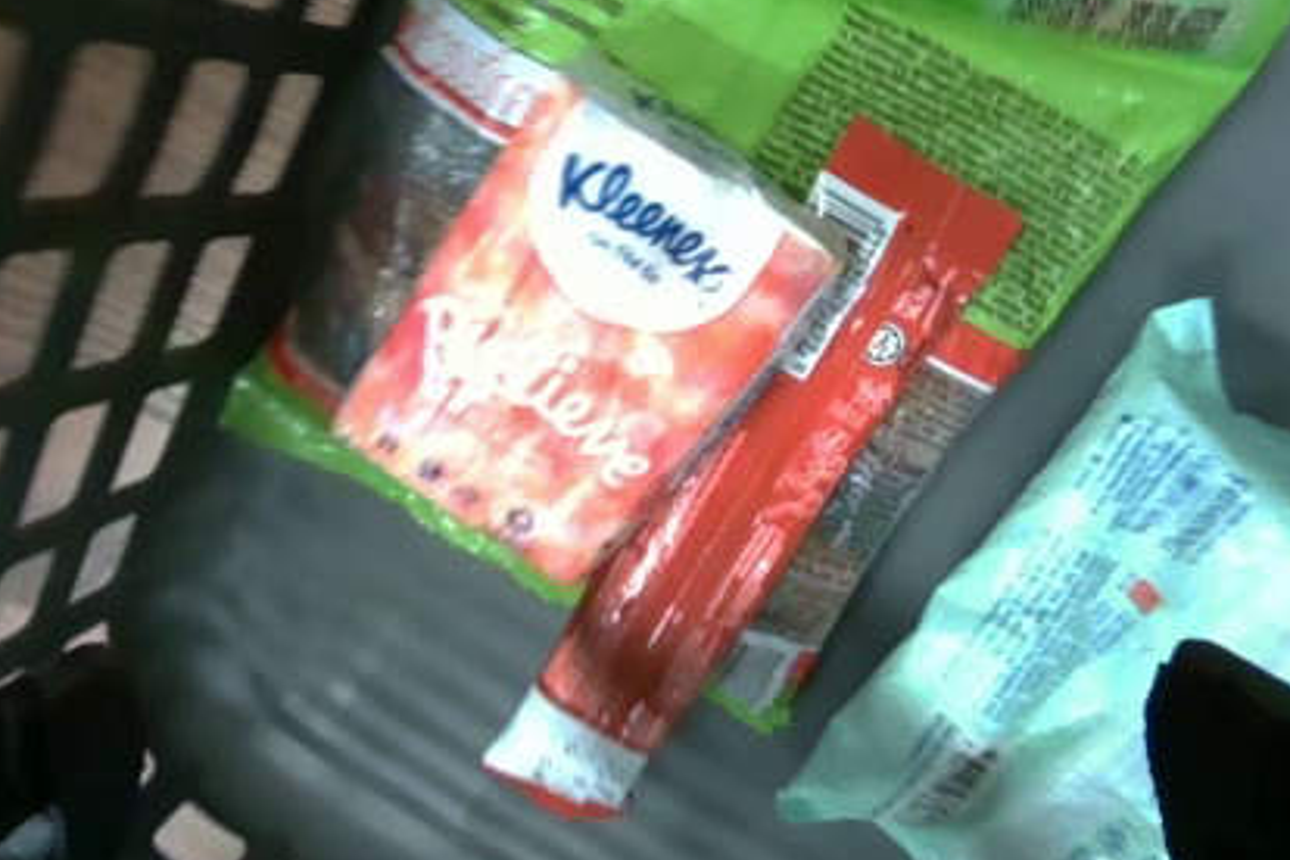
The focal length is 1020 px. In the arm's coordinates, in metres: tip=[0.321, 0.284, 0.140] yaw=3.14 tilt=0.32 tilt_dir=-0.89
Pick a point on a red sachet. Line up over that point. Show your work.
Red sachet: at (727, 509)
Spot straight below the gripper: (750, 433)
Gap right in the image: about -0.004 m
Gap up in the image: about -0.015 m
Image right, in the arm's axes = (cos(yaw), sin(yaw)) = (cos(3.14), sin(3.14)) = (-1.000, 0.002)
Image up, in the arm's axes = (-sin(yaw), cos(yaw)) = (-0.002, -1.000)
Move = gap right * image right + gap up * image up = -0.004 * (-1.000, 0.002) + (-0.015) * (-0.002, -1.000) = (0.004, 0.015) m
Goal = tip + move = (0.321, 0.284) + (0.004, 0.015) = (0.325, 0.299) m
Distance to move = sqrt(0.004^2 + 0.015^2) = 0.016 m
Lined up already (within 0.02 m)? 0.016 < 0.02, so yes
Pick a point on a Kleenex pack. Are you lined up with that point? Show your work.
Kleenex pack: at (590, 306)
Spot straight below the gripper: (750, 433)
Gap right in the image: about -0.021 m
Gap up in the image: about 0.027 m
Image right, in the arm's axes = (cos(yaw), sin(yaw)) = (cos(3.14), sin(3.14)) = (-1.000, 0.002)
Image up, in the arm's axes = (-sin(yaw), cos(yaw)) = (-0.002, -1.000)
Move = gap right * image right + gap up * image up = -0.021 * (-1.000, 0.002) + 0.027 * (-0.002, -1.000) = (0.021, -0.027) m
Goal = tip + move = (0.321, 0.284) + (0.021, -0.027) = (0.342, 0.257) m
Distance to move = sqrt(0.021^2 + (-0.027)^2) = 0.034 m
Lined up (within 0.02 m)? 0.034 >= 0.02, so no
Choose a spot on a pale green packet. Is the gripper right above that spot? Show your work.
Pale green packet: at (1148, 618)
Spot straight below the gripper: (750, 433)
Gap right in the image: about 0.072 m
Gap up in the image: about -0.033 m
Image right, in the arm's axes = (cos(yaw), sin(yaw)) = (cos(3.14), sin(3.14)) = (-1.000, 0.002)
Image up, in the arm's axes = (-sin(yaw), cos(yaw)) = (-0.002, -1.000)
Move = gap right * image right + gap up * image up = 0.072 * (-1.000, 0.002) + (-0.033) * (-0.002, -1.000) = (-0.072, 0.033) m
Goal = tip + move = (0.321, 0.284) + (-0.072, 0.033) = (0.249, 0.317) m
Distance to move = sqrt((-0.072)^2 + 0.033^2) = 0.079 m
Lined up (within 0.02 m)? 0.079 >= 0.02, so no
